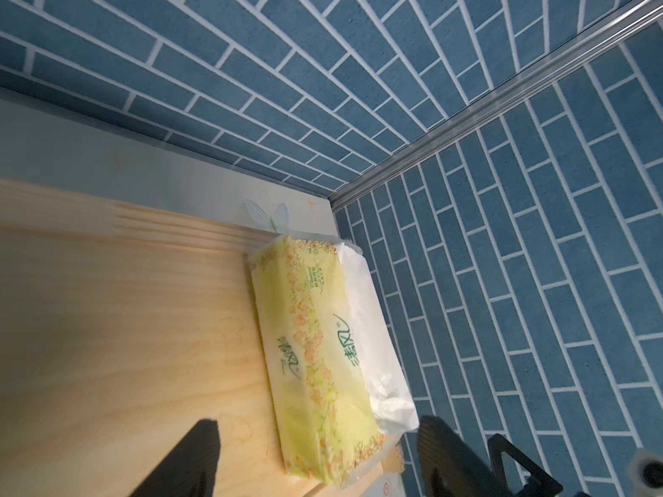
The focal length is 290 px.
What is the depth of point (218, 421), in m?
0.14
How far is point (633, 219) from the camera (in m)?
0.43
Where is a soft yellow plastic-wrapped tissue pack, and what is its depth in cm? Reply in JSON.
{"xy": [331, 435], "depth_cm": 14.5}
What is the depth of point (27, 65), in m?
0.29
